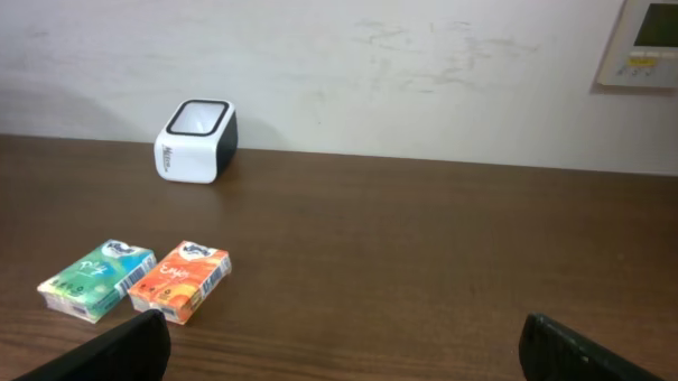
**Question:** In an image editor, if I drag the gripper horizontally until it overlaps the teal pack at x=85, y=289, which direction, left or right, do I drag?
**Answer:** left

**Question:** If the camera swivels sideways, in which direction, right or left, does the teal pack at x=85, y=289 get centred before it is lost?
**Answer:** left

